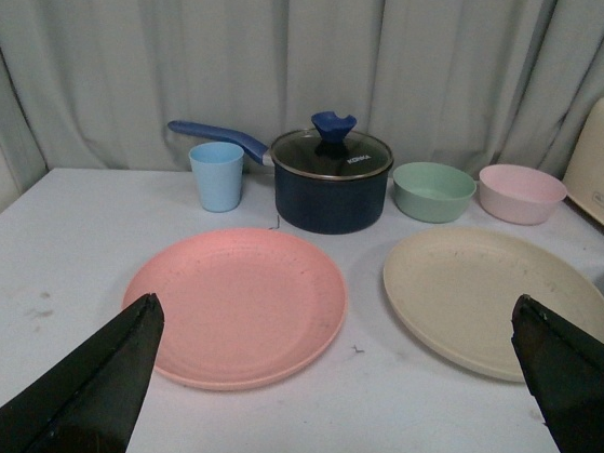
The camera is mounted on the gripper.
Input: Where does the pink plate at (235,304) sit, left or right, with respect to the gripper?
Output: left
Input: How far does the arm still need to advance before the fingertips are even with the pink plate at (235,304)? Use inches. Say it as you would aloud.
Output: eleven inches
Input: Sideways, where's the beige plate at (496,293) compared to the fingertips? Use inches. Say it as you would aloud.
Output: nine inches to the right
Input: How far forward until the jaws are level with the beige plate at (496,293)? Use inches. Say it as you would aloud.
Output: eleven inches
